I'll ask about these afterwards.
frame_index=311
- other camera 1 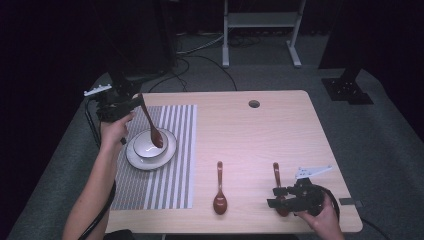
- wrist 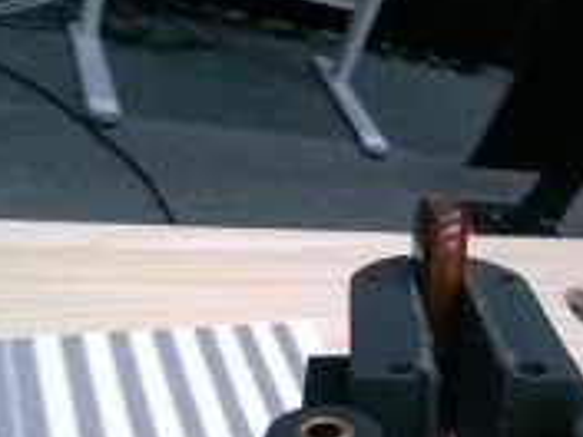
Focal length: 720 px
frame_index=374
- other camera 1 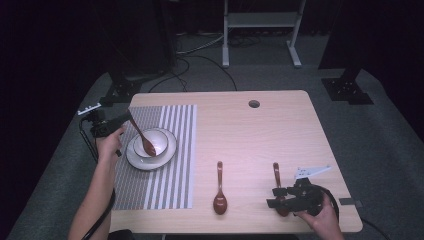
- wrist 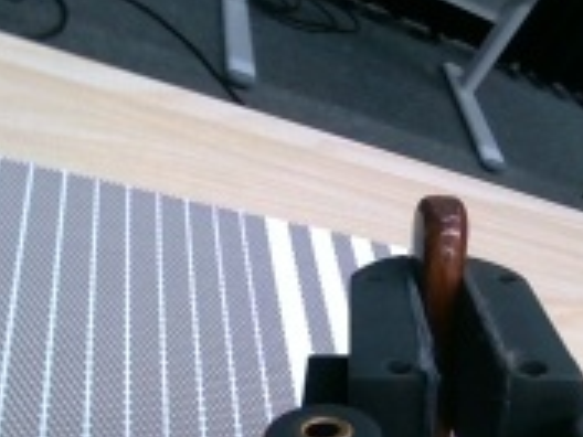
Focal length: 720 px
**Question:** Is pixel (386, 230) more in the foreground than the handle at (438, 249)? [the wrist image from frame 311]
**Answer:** no

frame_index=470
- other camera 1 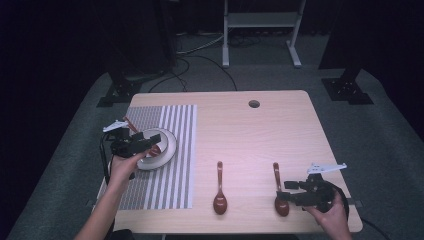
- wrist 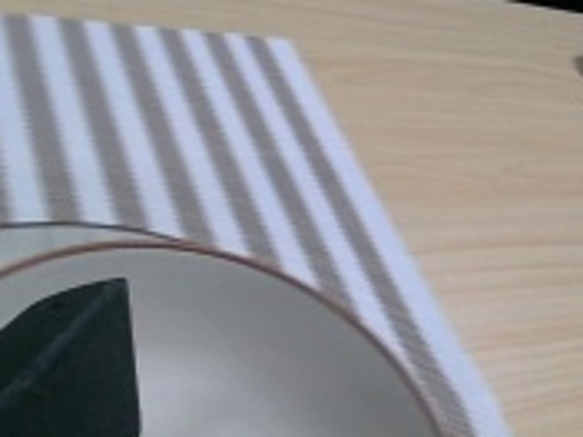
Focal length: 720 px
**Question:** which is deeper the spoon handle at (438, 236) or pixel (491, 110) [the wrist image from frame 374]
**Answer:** pixel (491, 110)

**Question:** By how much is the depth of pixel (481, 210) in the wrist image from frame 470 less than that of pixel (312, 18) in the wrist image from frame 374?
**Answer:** 184 centimetres

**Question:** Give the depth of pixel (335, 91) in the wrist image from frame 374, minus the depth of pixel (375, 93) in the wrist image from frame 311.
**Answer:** -44 centimetres

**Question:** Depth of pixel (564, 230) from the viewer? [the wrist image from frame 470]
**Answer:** 36 centimetres

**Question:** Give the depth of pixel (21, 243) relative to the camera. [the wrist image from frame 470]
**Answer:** 21 centimetres

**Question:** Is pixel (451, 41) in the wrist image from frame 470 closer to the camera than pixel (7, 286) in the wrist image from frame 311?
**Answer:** no

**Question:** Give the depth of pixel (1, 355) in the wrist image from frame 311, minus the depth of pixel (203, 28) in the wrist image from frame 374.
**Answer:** -153 centimetres

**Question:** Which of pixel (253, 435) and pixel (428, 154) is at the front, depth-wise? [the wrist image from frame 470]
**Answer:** pixel (253, 435)

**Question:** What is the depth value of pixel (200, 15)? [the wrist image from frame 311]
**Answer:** 239 centimetres

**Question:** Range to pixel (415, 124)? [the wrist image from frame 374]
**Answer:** 198 centimetres

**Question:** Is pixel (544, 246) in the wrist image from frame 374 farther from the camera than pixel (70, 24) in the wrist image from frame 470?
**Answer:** yes

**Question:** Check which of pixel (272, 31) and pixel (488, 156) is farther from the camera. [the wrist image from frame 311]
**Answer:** pixel (272, 31)

